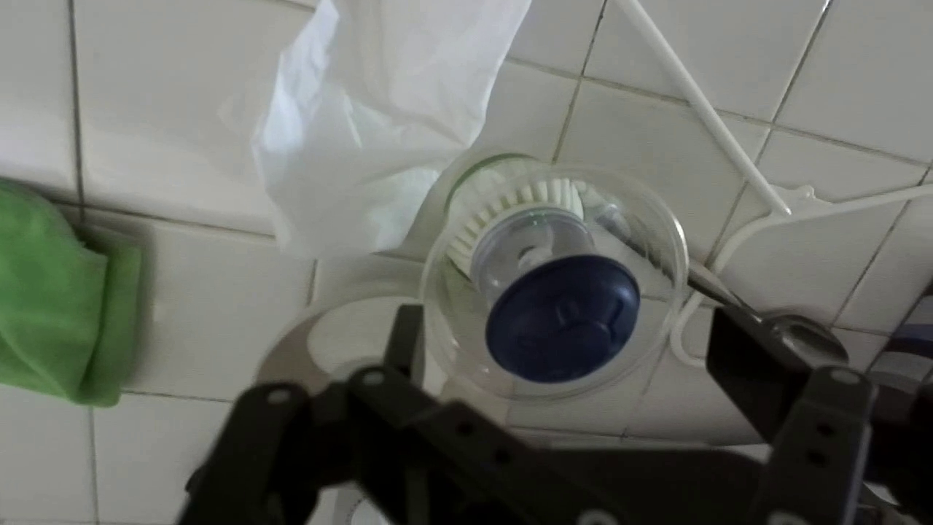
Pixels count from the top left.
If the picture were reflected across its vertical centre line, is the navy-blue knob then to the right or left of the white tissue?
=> left
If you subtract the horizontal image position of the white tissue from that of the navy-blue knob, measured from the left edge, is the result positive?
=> yes
